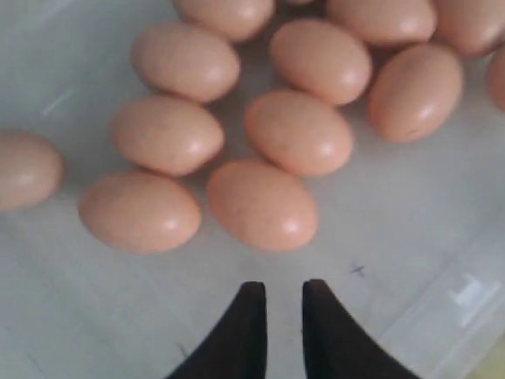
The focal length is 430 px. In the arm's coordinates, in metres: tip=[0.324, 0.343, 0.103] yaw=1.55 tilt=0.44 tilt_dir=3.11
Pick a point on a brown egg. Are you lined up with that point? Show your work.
Brown egg: at (259, 201)
Spot straight below the gripper: (275, 271)
Offset right in the image: about -0.009 m
Offset up in the image: about 0.036 m
Image right, in the arm's axes = (cos(yaw), sin(yaw)) = (cos(1.55), sin(1.55)) = (0.021, 1.000)
Image up, in the arm's axes = (-sin(yaw), cos(yaw)) = (-1.000, 0.021)
Move = offset right * image right + offset up * image up = -0.009 * (0.021, 1.000) + 0.036 * (-1.000, 0.021) = (-0.036, -0.008) m
Goal = tip + move = (0.324, 0.343) + (-0.036, -0.008) = (0.288, 0.335) m
Length of the move = sqrt((-0.036)^2 + (-0.008)^2) = 0.037 m
Lined up (within 0.02 m)? 0.037 >= 0.02, so no
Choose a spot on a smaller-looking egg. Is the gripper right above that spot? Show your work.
Smaller-looking egg: at (31, 164)
Spot straight below the gripper: (275, 271)
Offset right in the image: about -0.119 m
Offset up in the image: about 0.053 m
Image right, in the arm's axes = (cos(yaw), sin(yaw)) = (cos(1.55), sin(1.55)) = (0.021, 1.000)
Image up, in the arm's axes = (-sin(yaw), cos(yaw)) = (-1.000, 0.021)
Move = offset right * image right + offset up * image up = -0.119 * (0.021, 1.000) + 0.053 * (-1.000, 0.021) = (-0.055, -0.118) m
Goal = tip + move = (0.324, 0.343) + (-0.055, -0.118) = (0.269, 0.225) m
Length of the move = sqrt((-0.055)^2 + (-0.118)^2) = 0.130 m
Lined up (within 0.02 m)? 0.130 >= 0.02, so no
